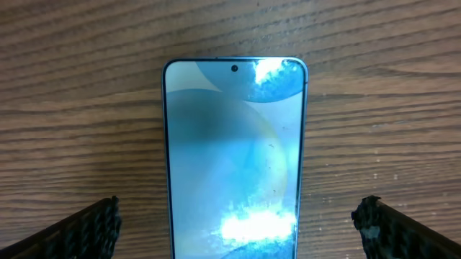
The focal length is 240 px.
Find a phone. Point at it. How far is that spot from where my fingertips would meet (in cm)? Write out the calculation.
Where the fingertips would meet: pixel (228, 212), depth ≈ 9.5 cm
Phone: pixel (235, 97), depth ≈ 12.2 cm
Ahead = object depth − fingertip depth = 12.2 − 9.5 = 2.7 cm
Right of the fingertips ≈ 0.3 cm
Down from the fingertips ≈ -5.1 cm
Straight-line distance = √(ahead² + right² + down²) = √(2.7² + 0.3² + (-5.1)²) = 5.8 cm
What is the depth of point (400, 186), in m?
0.14
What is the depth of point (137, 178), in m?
0.14
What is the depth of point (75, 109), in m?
0.13
